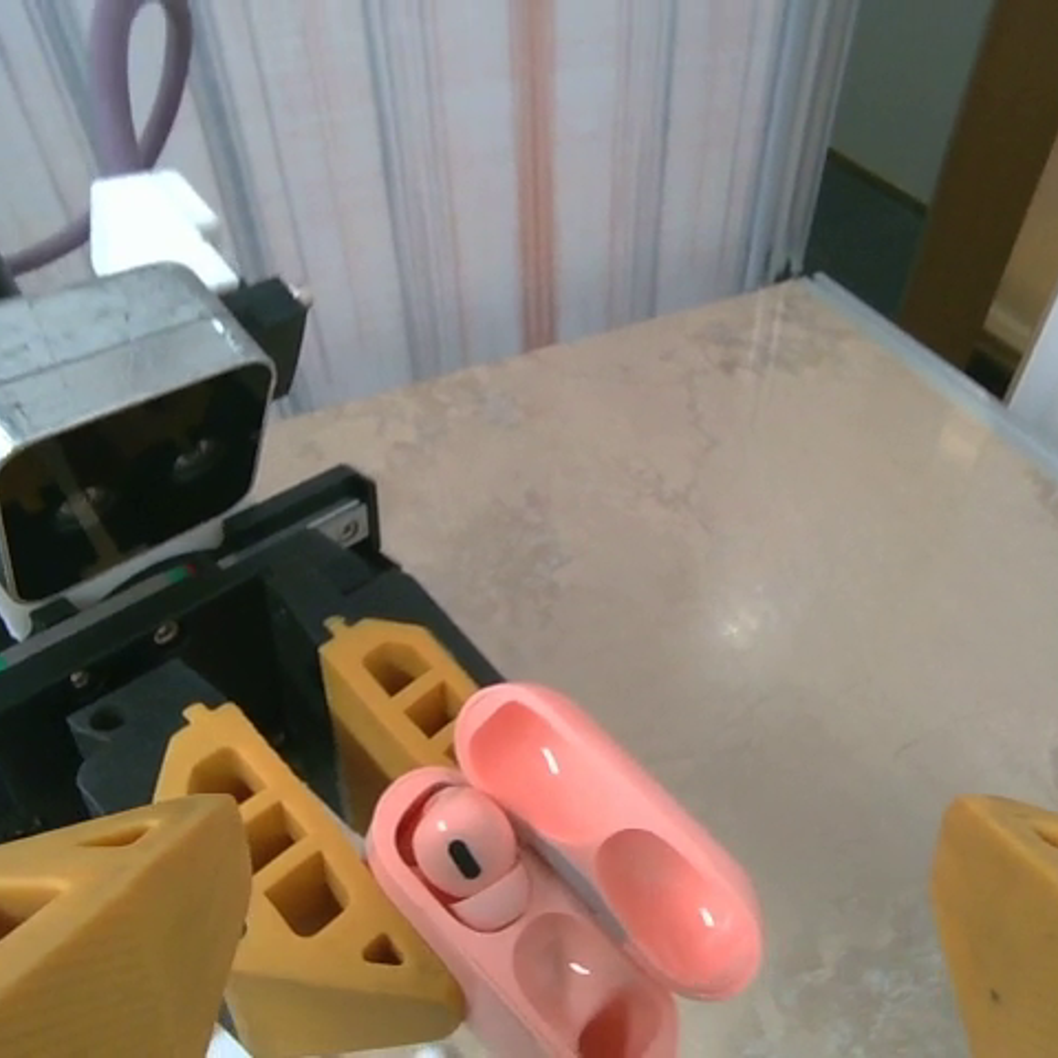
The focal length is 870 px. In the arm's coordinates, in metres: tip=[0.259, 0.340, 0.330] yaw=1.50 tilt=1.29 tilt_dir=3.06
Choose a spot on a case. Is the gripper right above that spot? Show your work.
Case: at (547, 951)
Going straight down, the gripper lands at: (578, 1010)
Offset right in the image: about -0.006 m
Offset up in the image: about 0.008 m
Image right, in the arm's axes = (cos(yaw), sin(yaw)) = (cos(1.50), sin(1.50)) = (0.071, 0.997)
Image up, in the arm's axes = (-sin(yaw), cos(yaw)) = (-0.997, 0.071)
Move = offset right * image right + offset up * image up = -0.006 * (0.071, 0.997) + 0.008 * (-0.997, 0.071) = (-0.008, -0.005) m
New position = tip + move = (0.259, 0.340) + (-0.008, -0.005) = (0.251, 0.335) m
Length of the move = sqrt((-0.008)^2 + (-0.005)^2) = 0.009 m
Lined up (within 0.02 m)? 0.009 < 0.02, so yes
